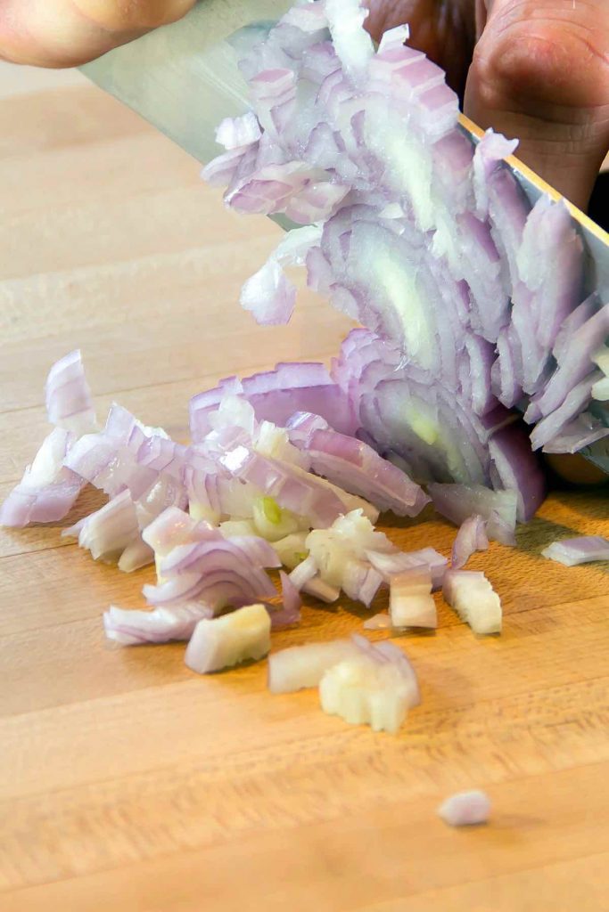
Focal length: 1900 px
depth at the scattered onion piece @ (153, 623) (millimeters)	264
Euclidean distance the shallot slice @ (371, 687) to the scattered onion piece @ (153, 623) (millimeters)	33
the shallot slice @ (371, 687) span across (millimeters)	13
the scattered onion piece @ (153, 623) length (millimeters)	15
